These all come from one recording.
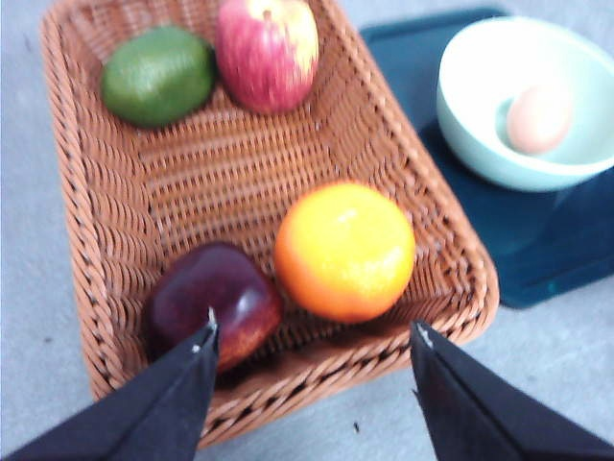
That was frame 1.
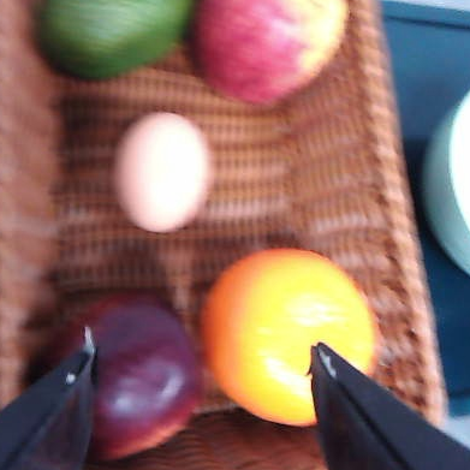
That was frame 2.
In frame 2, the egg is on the left.
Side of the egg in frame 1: right.
